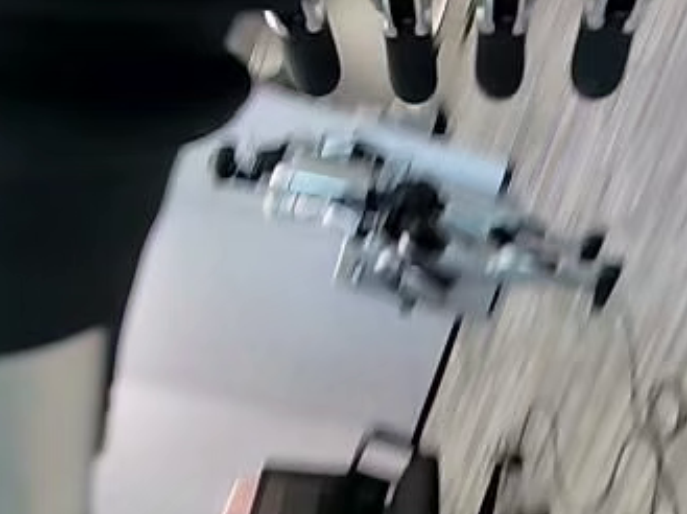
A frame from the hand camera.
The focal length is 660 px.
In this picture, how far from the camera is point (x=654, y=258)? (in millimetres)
1564
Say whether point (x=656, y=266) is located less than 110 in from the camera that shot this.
Yes
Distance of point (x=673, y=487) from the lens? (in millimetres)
1319
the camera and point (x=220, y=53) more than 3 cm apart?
Yes
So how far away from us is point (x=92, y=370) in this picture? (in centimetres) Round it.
8
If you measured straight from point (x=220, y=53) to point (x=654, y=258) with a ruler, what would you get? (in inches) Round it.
67
